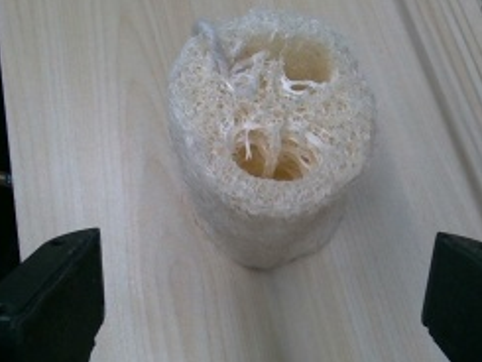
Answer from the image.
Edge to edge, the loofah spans 5.5 centimetres.
